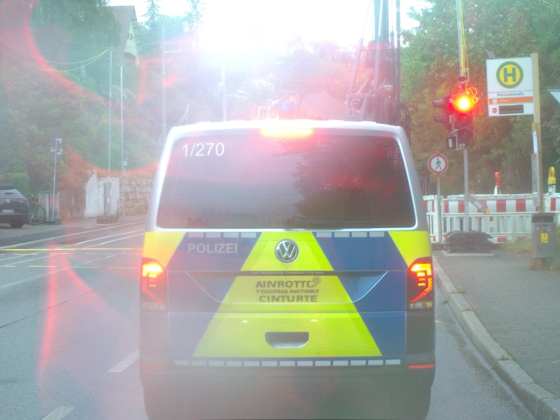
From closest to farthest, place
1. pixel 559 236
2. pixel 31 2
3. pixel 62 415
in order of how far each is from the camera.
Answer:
pixel 62 415 < pixel 559 236 < pixel 31 2

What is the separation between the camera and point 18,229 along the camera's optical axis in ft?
115

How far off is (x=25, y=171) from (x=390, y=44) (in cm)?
2196

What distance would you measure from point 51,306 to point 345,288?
8.71m

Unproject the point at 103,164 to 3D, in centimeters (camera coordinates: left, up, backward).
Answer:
(685, 176, -4663)

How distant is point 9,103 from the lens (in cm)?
3045

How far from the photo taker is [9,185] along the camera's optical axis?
1452 inches

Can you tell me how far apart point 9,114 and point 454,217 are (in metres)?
12.4

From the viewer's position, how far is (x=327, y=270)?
6.99 metres

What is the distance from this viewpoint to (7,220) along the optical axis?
1454 inches

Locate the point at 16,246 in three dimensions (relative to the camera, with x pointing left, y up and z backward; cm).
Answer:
(613, -84, -2792)

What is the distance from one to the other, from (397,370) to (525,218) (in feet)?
57.4

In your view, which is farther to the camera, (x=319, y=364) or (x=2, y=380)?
(x=2, y=380)

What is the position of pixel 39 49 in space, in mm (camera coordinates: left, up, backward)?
(9558, 6336, -47729)

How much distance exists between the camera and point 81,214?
44.2 m

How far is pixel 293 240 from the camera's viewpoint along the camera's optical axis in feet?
23.0

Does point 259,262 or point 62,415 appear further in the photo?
point 62,415

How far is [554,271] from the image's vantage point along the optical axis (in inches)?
726

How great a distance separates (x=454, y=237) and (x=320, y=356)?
626 inches

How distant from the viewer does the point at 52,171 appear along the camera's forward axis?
42627 mm

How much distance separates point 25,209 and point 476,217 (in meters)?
18.3

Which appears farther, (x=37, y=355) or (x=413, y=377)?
(x=37, y=355)

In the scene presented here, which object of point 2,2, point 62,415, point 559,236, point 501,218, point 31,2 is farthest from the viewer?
point 2,2
